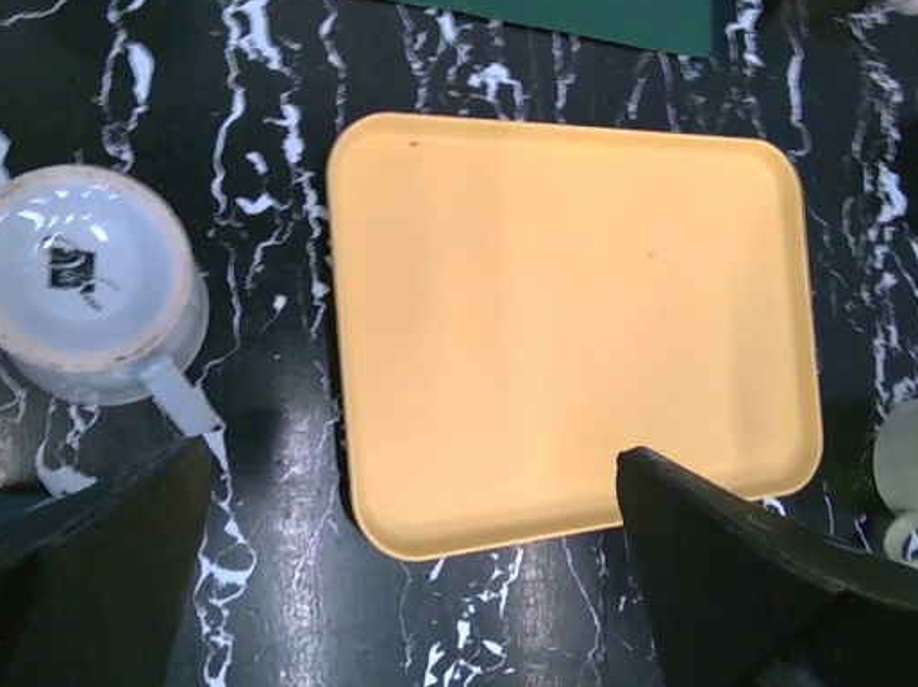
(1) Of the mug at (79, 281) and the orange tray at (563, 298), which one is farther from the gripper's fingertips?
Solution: orange tray
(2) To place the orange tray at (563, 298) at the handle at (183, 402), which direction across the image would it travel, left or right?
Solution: left
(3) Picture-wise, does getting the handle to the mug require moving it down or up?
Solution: up
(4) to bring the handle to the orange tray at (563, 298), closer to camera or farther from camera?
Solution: farther
